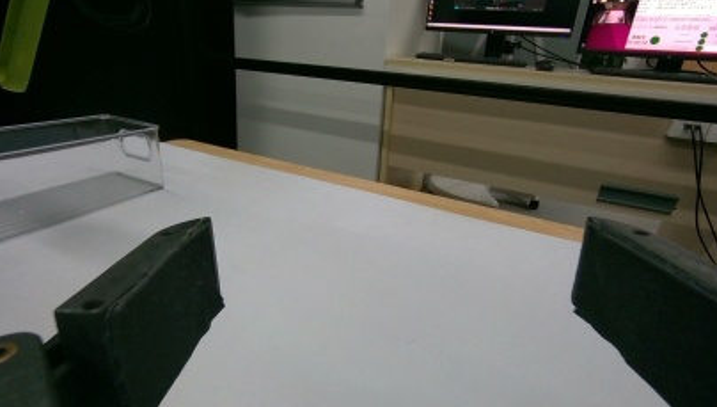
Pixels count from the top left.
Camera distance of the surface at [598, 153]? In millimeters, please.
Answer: Roughly 1274 mm.
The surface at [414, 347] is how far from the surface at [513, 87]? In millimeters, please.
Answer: Estimated: 955 mm.
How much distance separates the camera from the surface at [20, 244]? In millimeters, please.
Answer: Close to 325 mm.
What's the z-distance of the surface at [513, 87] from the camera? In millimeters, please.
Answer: Somewhere near 1023 mm.
